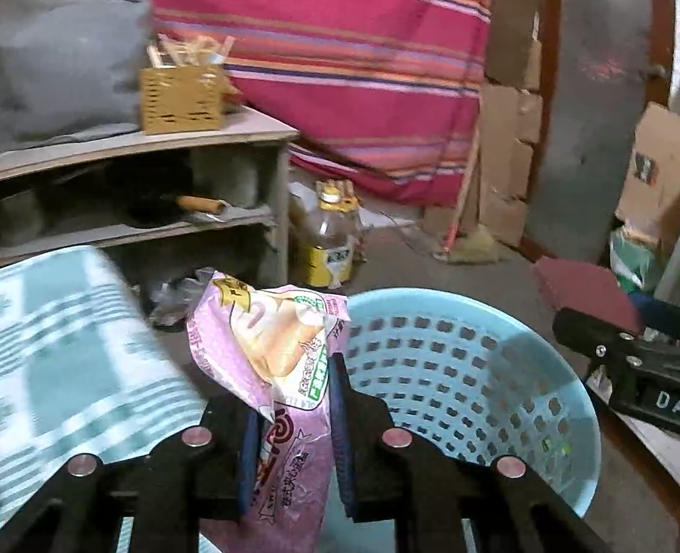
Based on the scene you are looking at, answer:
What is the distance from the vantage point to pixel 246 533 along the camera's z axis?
8.4cm

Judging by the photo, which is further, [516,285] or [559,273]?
[516,285]

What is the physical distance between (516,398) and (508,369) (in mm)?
30

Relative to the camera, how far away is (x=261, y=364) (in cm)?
10.2

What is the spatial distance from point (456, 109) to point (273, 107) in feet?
2.513

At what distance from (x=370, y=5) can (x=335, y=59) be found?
231 millimetres

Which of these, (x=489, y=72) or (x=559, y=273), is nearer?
(x=559, y=273)

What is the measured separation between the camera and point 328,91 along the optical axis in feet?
3.434

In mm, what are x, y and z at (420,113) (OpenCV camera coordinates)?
(306, -588, 1262)

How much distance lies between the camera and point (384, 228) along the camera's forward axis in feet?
5.293

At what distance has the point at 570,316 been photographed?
0.530 feet

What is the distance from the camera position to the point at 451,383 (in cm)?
37.1

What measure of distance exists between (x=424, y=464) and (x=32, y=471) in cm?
24.4

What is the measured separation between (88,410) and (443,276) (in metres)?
1.307

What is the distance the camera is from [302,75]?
0.982m

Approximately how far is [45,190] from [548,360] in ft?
3.105

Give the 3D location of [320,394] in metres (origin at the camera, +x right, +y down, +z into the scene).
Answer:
(-0.005, 0.033, 0.101)

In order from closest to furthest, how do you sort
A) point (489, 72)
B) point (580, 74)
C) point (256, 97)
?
point (256, 97) → point (580, 74) → point (489, 72)

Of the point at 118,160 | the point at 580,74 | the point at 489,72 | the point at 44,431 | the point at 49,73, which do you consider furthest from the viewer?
the point at 489,72

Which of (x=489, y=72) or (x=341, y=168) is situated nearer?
(x=341, y=168)

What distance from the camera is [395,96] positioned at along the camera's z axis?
1.173 metres

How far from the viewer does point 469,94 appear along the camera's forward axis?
1343mm

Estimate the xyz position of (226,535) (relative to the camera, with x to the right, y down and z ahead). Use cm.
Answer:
(-2.9, 7.2, 8.2)
